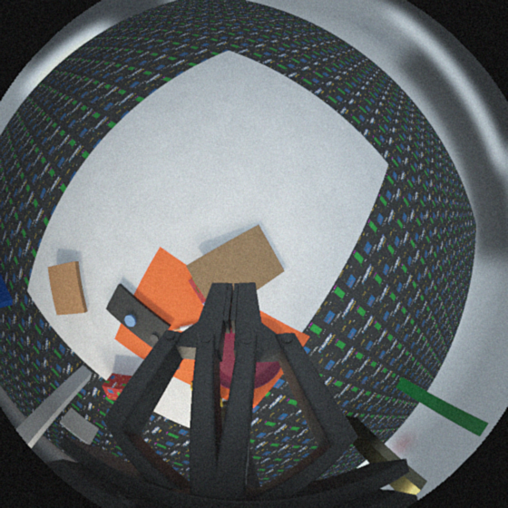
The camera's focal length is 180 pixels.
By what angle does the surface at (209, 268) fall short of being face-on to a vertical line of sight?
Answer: about 9 degrees
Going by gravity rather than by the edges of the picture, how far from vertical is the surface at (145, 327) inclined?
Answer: about 90 degrees
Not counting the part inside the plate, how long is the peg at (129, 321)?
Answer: about 0.4 inches
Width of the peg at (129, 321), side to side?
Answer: about 1.1 inches
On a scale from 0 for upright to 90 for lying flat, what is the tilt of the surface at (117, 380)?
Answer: about 0 degrees
